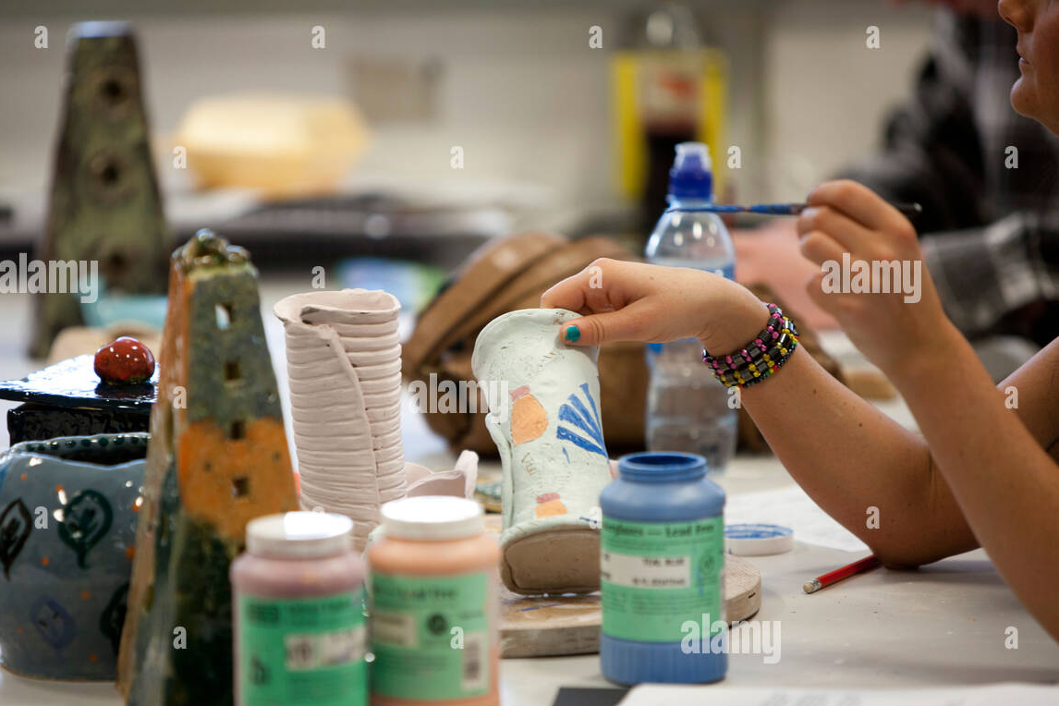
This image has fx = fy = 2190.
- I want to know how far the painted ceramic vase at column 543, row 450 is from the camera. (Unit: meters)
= 1.31
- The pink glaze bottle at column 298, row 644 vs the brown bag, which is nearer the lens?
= pink glaze bottle
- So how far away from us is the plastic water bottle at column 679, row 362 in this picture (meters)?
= 1.79
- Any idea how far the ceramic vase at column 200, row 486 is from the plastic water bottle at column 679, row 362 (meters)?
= 0.74
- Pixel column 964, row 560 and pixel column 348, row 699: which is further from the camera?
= pixel column 964, row 560
